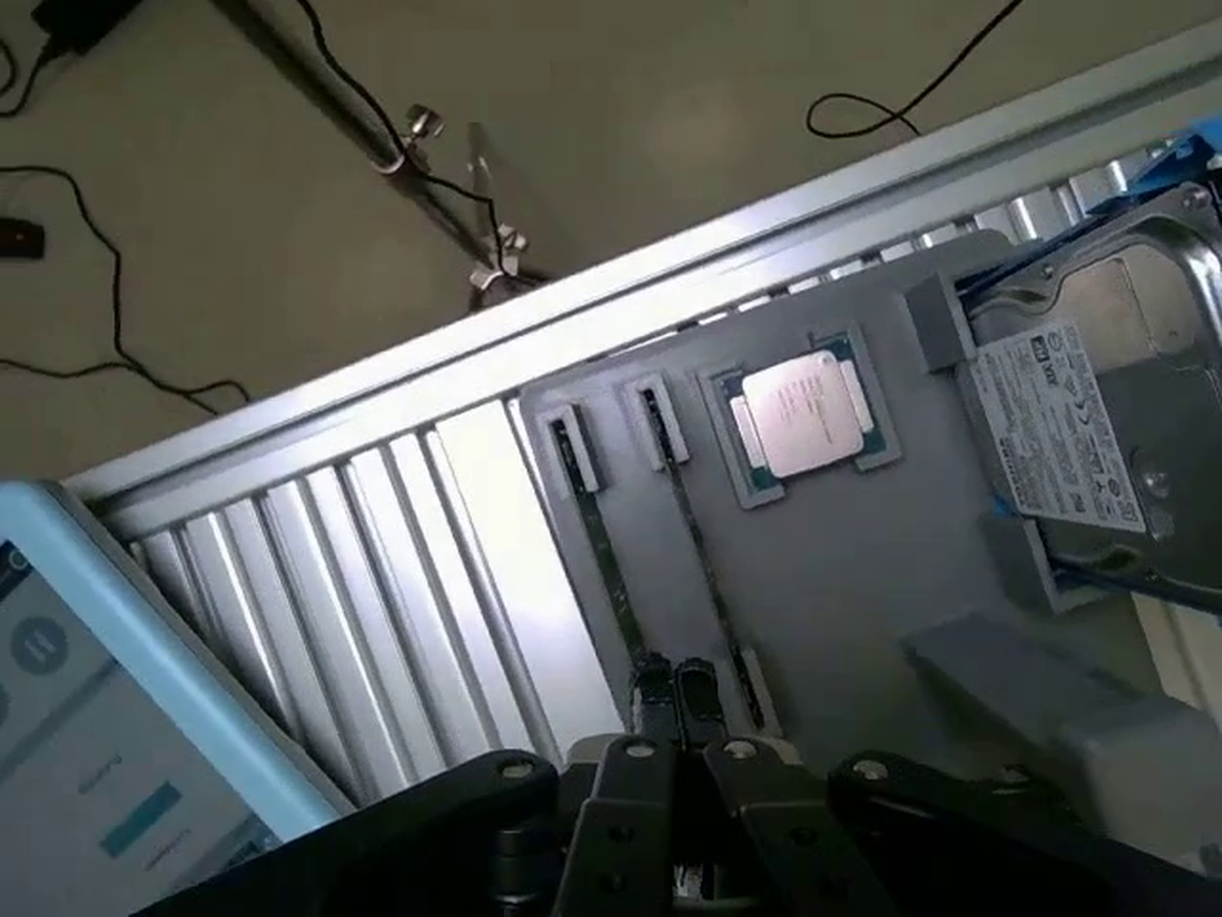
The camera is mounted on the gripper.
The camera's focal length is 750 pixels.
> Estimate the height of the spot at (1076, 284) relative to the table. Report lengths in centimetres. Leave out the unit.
10.1
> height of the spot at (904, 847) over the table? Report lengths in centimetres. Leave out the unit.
20.9
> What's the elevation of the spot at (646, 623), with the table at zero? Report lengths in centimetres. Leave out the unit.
0.0
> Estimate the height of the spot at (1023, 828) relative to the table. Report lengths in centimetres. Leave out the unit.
21.7
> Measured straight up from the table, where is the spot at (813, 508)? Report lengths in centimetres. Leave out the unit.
0.0
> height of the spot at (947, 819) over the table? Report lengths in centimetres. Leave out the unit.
21.4
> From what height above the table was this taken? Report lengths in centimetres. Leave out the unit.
30.8
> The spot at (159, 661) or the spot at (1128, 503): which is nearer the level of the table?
spot at (159, 661)
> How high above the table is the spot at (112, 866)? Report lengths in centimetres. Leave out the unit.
3.9
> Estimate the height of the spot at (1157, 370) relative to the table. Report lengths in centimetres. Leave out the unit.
12.0
